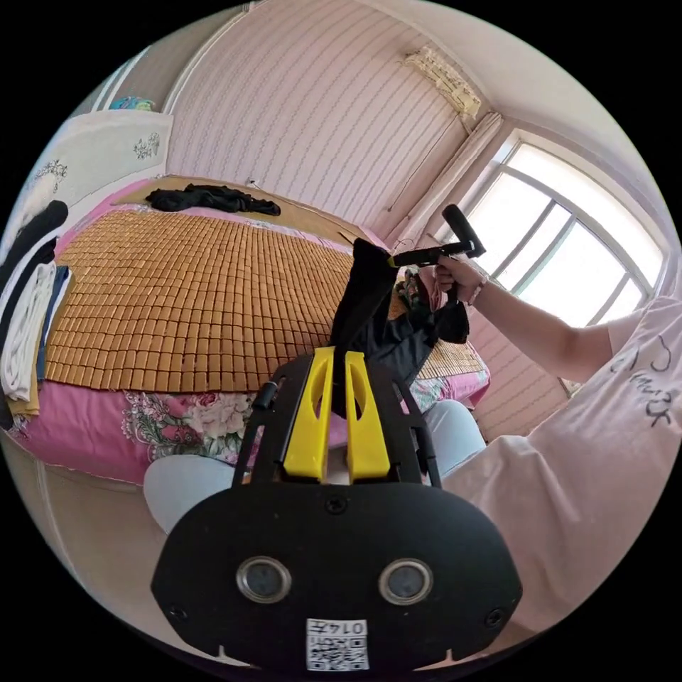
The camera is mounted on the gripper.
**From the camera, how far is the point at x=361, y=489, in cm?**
Approx. 5.0 cm

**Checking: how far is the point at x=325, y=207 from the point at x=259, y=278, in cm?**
Approx. 178.9 cm

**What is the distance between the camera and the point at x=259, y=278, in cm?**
Approx. 59.8 cm

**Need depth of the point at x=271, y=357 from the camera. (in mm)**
Approx. 437 mm

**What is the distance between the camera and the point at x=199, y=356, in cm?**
Approx. 34.0 cm

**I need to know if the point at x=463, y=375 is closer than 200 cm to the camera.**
Yes

